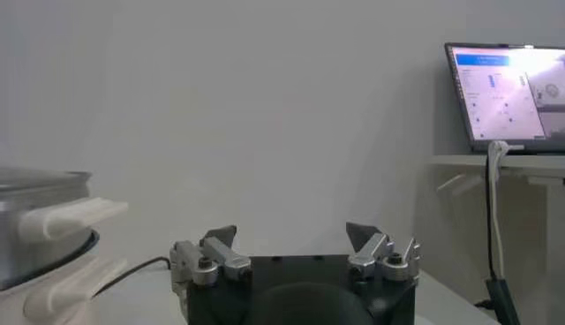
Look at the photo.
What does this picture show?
A black and silver gripper points toward a plain pale wall, with a lit screen on a shelf at the right and a metallic object with white finger-like parts at the left.
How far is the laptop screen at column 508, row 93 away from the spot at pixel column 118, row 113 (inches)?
32.0 inches.
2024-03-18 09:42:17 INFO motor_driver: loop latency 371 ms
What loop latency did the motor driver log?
The logged loop latency was 371 ms.
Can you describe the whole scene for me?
The view looks past a two-jawed gripper at the bottom toward a mostly bare, light grey wall. On the right, a lit screen sits on a shelf with cables hanging down from it. On the left is a rounded metallic object beside some white protruding parts, with a dark cable running nearby.
